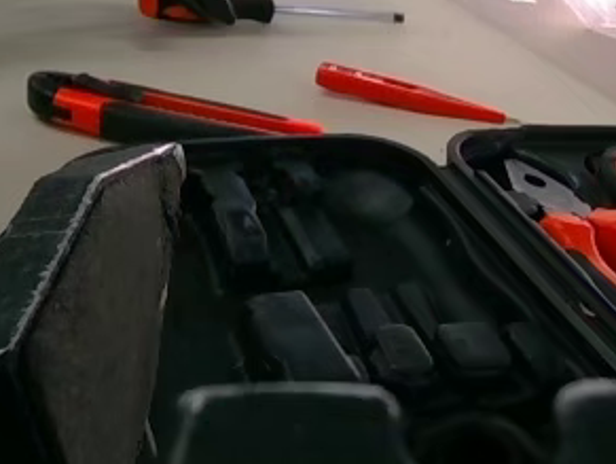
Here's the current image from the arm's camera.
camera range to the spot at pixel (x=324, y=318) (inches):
10.3
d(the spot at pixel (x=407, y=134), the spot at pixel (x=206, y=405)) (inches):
15.5
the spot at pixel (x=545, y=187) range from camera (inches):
13.3
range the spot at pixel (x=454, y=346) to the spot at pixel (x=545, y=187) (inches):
4.6
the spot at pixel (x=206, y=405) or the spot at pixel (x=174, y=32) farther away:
spot at pixel (x=174, y=32)
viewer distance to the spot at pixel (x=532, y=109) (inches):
19.3
